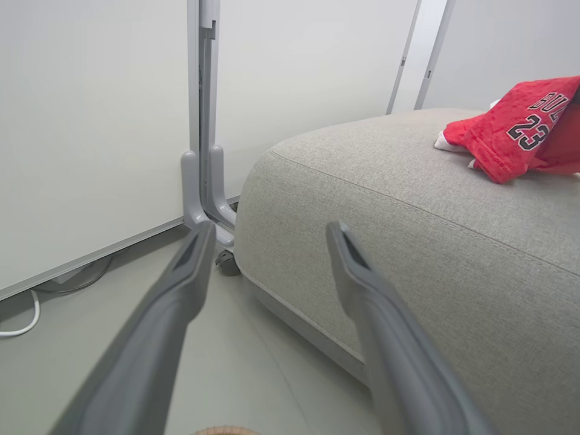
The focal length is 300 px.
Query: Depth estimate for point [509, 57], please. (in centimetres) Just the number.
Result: 106.5
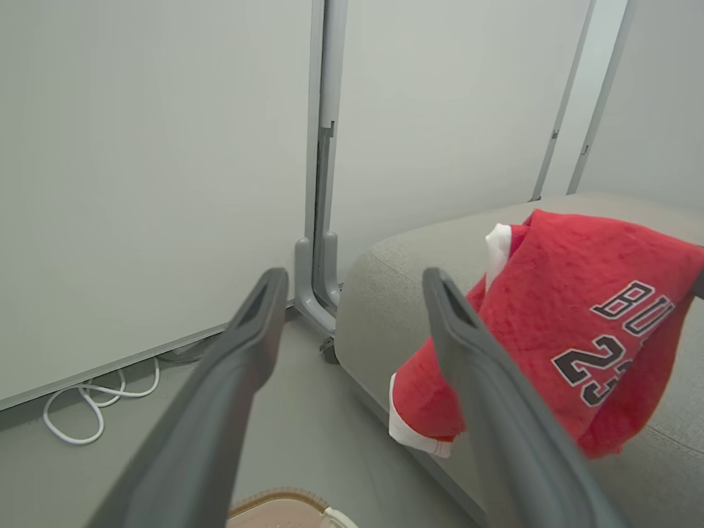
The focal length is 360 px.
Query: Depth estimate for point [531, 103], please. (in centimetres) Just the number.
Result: 119.0
